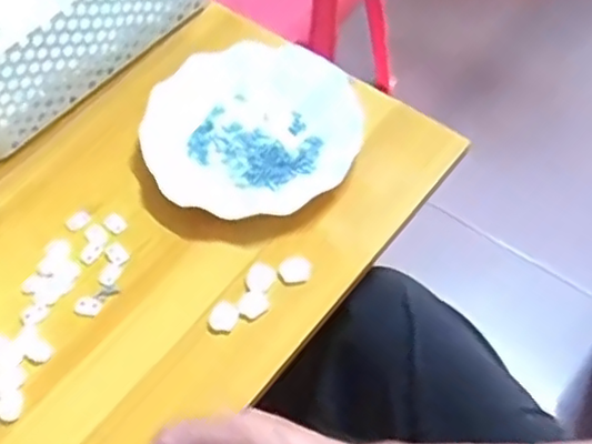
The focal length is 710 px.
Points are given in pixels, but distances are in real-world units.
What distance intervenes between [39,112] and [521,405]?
0.47 m

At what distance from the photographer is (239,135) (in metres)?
0.63

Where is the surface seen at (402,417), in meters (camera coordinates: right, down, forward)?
(0.085, 0.156, 0.561)

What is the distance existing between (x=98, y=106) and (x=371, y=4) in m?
0.63

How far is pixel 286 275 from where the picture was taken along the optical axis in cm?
55.4

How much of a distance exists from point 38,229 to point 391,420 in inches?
12.95

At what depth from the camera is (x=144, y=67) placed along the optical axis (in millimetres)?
663

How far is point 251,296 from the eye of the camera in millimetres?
547

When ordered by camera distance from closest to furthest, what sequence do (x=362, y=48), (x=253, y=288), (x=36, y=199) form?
(x=253, y=288)
(x=36, y=199)
(x=362, y=48)

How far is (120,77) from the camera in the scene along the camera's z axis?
0.67 m

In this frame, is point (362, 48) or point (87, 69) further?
point (362, 48)

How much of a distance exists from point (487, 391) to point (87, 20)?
44.4cm

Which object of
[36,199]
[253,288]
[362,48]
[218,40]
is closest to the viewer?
[253,288]

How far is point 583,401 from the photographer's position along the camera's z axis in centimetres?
100.7

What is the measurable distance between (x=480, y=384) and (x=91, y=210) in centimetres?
34.7

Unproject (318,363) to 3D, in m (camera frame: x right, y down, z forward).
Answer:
(0.018, 0.116, 0.578)

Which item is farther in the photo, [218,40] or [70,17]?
[218,40]

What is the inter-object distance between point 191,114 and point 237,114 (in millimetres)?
41

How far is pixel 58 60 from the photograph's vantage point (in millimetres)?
604

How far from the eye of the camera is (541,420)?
1.807 ft

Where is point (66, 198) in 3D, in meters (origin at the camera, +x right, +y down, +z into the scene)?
(-0.195, -0.020, 0.605)

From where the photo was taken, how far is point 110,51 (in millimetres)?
651

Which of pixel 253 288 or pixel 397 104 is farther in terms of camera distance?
pixel 397 104
